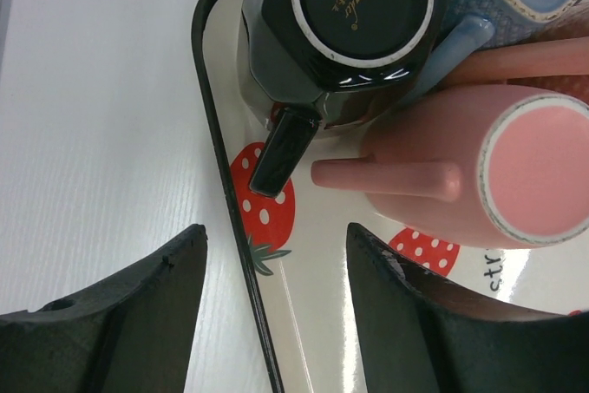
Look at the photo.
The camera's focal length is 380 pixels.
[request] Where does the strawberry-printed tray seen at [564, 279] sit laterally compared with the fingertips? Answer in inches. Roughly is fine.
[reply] right 8 inches
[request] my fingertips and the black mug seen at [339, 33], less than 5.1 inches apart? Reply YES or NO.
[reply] YES
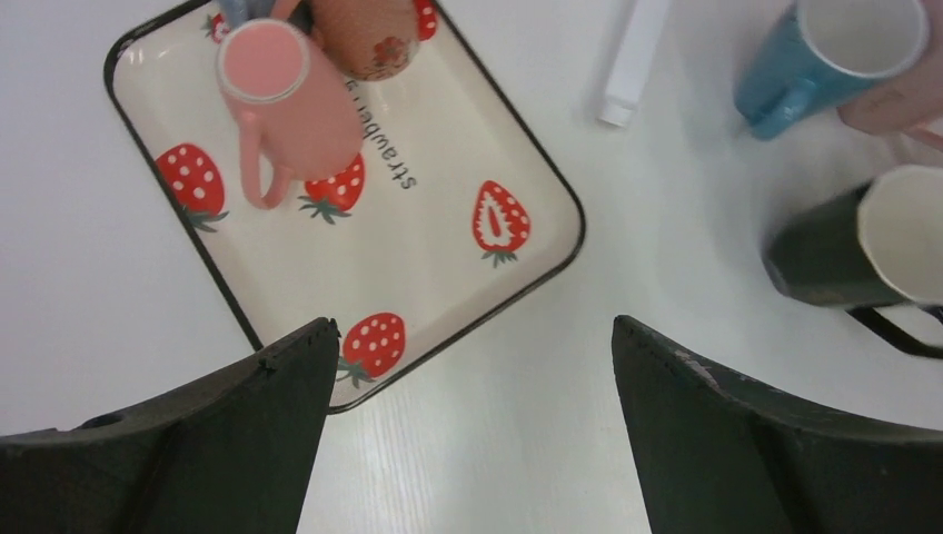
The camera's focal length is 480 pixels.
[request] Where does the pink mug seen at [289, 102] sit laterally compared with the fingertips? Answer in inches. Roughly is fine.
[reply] left 4 inches
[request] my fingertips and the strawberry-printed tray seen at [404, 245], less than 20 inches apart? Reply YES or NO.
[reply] YES
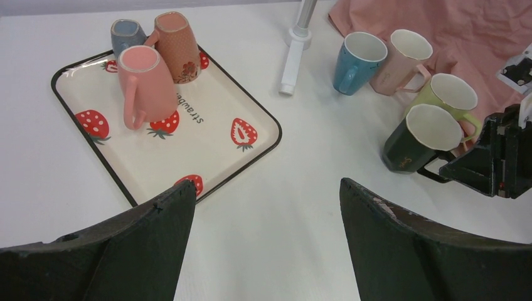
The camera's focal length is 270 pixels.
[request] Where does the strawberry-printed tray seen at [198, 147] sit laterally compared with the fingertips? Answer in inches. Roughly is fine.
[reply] left 5 inches
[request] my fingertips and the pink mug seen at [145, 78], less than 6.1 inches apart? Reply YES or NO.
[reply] NO
